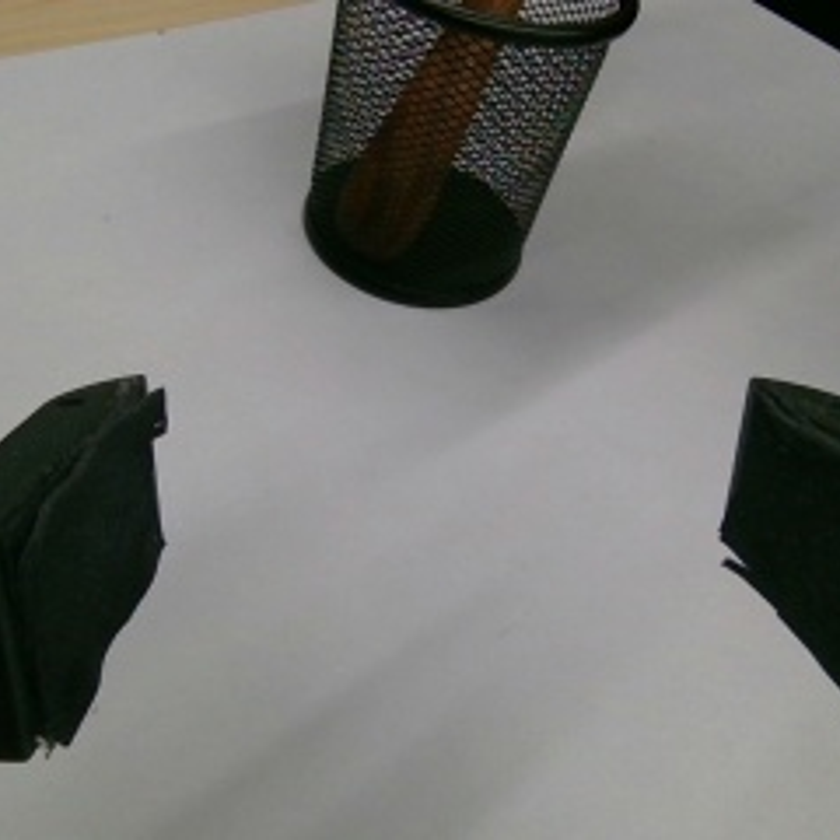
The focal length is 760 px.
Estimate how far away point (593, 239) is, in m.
0.308
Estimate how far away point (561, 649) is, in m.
0.196
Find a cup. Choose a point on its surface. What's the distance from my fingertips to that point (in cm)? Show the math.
Where the fingertips would meet: pixel (463, 434), depth: about 11.2 cm
Cup: pixel (449, 159), depth: about 22.1 cm
Ahead = object depth - fingertip depth = 22.1 - 11.2 = 10.9 cm
Right of the fingertips: about 0.6 cm
Down from the fingertips: about -7.8 cm
Distance = sqrt(ahead^2 + right^2 + down^2) = sqrt(10.9^2 + 0.6^2 + (-7.8)^2) = 13.4 cm
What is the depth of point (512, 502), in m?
0.221
